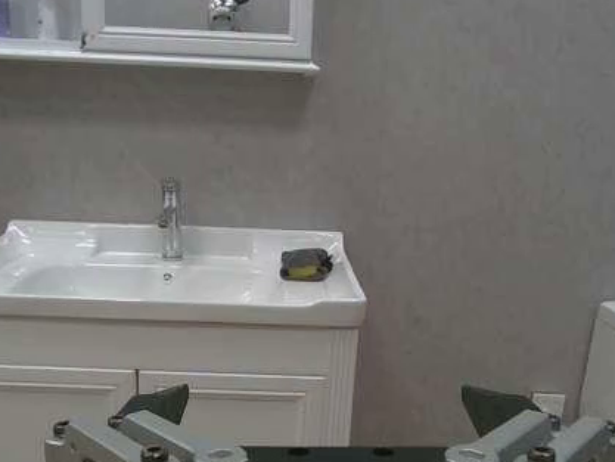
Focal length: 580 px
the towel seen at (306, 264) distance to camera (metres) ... 1.238
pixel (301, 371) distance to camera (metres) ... 1.004
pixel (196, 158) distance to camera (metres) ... 1.385
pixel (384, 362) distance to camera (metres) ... 1.502
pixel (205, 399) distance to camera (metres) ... 1.008
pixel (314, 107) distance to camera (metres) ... 1.376
